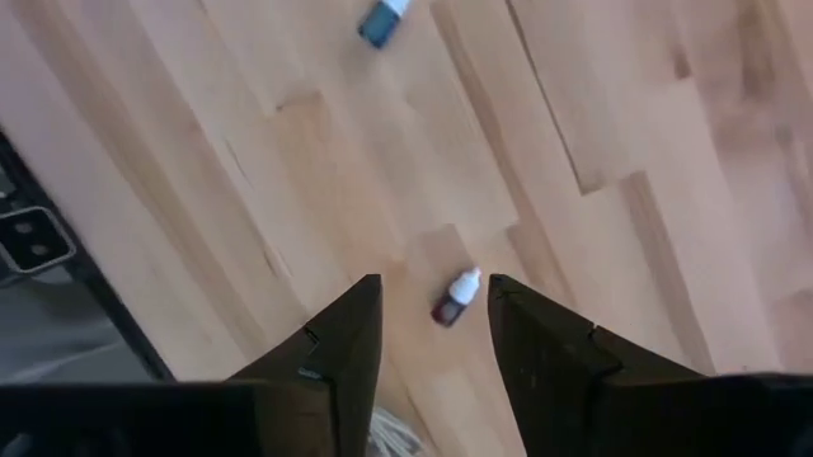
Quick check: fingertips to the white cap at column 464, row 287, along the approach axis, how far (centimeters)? 16.4 centimeters
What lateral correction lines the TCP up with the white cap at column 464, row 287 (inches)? right: 1.3 inches
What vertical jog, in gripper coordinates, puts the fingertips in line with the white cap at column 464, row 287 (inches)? down: 3.5 inches
